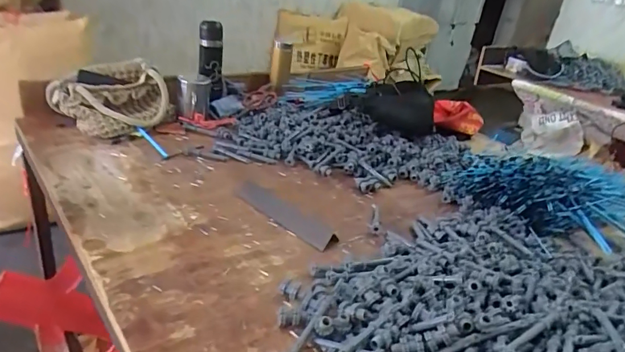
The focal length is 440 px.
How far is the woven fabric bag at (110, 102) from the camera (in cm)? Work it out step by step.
Edge pixels: (52, 109), (161, 75)
Physical size ~ 27.8 cm
Size in pixels = sqrt((161 - 52)**2 + (109 - 75)**2) = 114 px
Depth = focal length * physical size / size in pixels = 440 * 27.8 / 114 = 107.3 cm
